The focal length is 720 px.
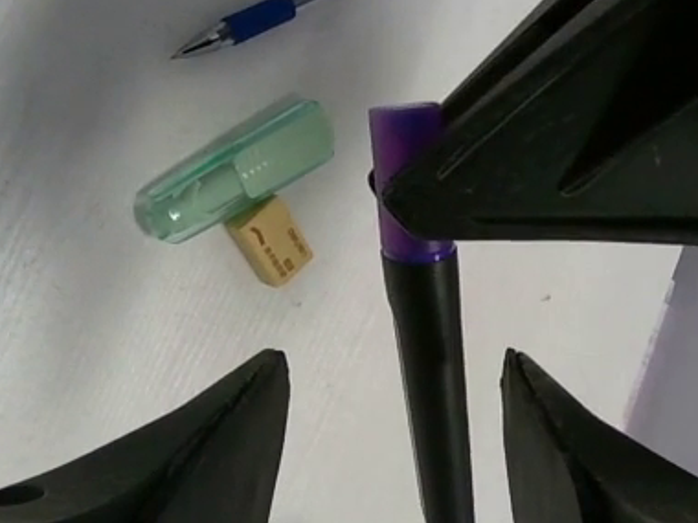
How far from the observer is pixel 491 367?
1.397 feet

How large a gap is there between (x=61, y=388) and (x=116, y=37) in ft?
0.40

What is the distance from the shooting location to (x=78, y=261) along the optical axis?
0.25m

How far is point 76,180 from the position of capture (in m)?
0.25

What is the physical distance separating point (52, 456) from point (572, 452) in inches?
8.65

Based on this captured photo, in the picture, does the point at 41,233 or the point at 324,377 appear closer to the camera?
the point at 41,233

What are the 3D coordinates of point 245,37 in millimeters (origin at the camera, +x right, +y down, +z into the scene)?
(-38, -83, 273)

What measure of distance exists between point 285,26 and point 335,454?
0.20m

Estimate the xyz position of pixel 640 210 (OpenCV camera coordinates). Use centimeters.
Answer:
(5.8, -1.0, 13.9)

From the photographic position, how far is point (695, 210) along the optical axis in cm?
13.9

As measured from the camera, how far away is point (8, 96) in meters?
0.23

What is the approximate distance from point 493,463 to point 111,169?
300mm

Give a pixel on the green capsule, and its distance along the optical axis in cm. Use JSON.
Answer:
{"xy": [236, 169], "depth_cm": 27.5}

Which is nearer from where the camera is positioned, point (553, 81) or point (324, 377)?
point (553, 81)

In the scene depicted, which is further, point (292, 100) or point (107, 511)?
point (292, 100)

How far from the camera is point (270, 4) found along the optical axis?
0.28m

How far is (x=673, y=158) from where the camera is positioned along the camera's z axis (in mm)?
135

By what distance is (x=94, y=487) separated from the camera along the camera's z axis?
0.08m
